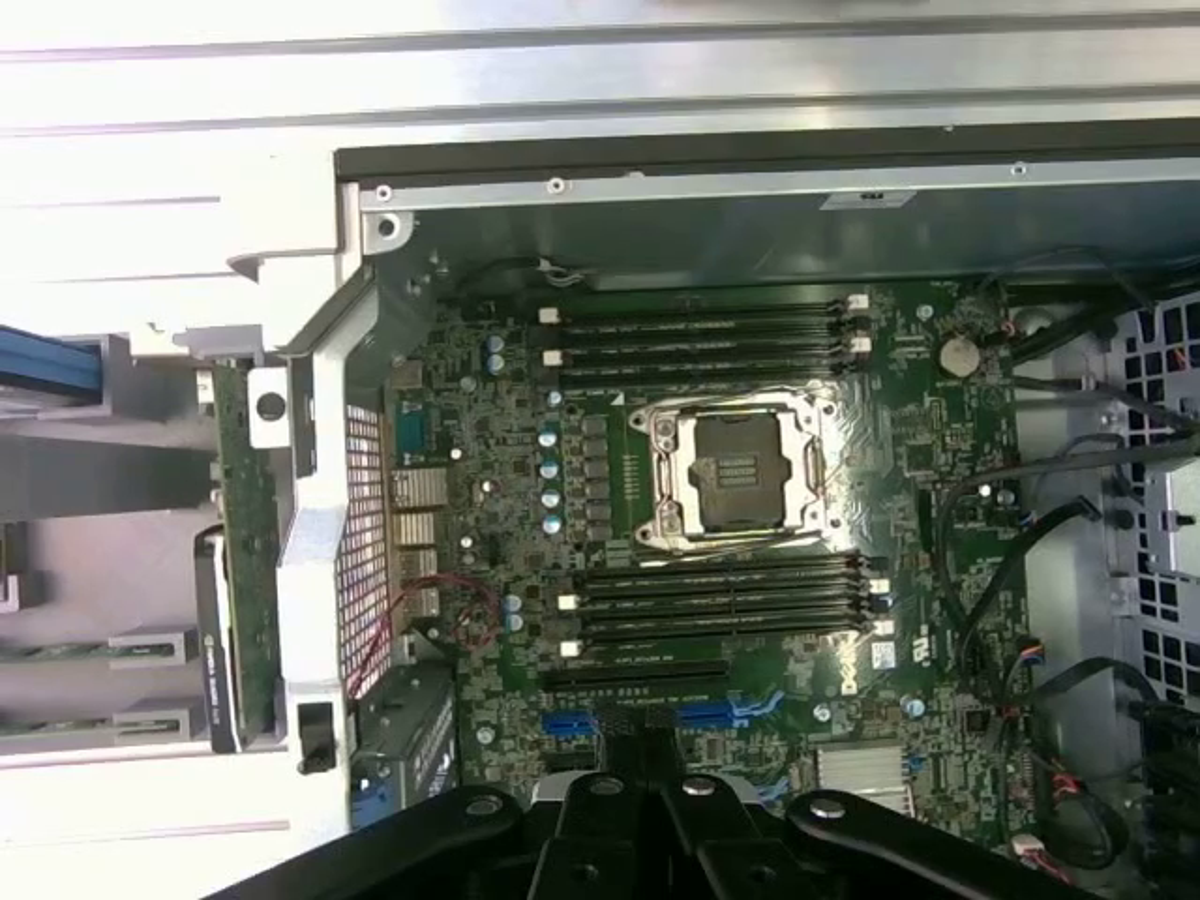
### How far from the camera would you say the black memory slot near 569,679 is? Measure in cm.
35.6 cm

